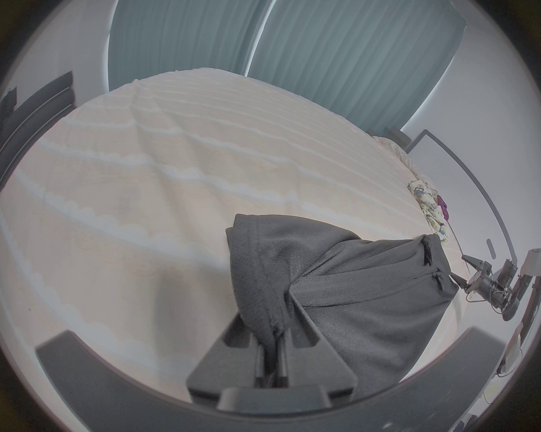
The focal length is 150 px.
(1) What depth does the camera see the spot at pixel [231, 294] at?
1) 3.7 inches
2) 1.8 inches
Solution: 1
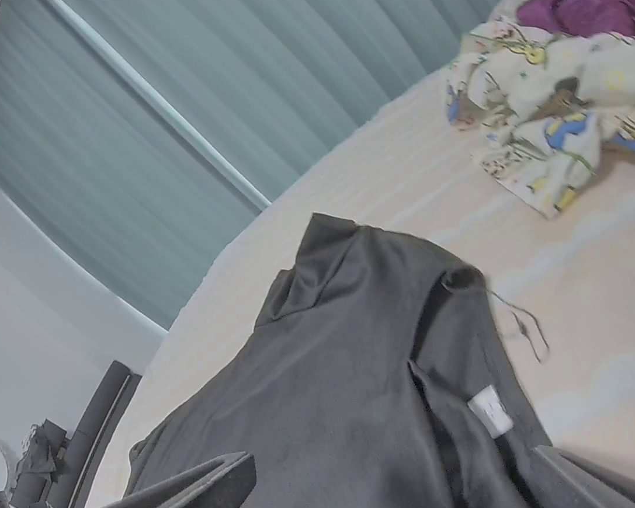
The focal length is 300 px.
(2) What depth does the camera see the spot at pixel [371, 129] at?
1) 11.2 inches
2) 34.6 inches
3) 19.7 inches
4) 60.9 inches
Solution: 2
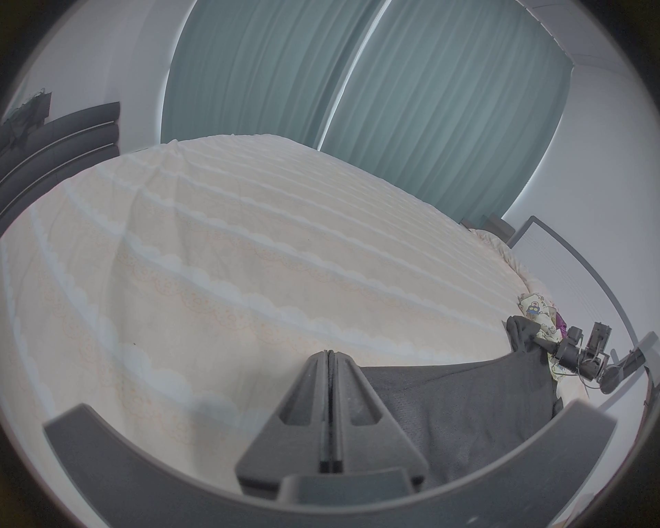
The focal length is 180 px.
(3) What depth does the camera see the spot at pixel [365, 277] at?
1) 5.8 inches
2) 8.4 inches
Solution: 2
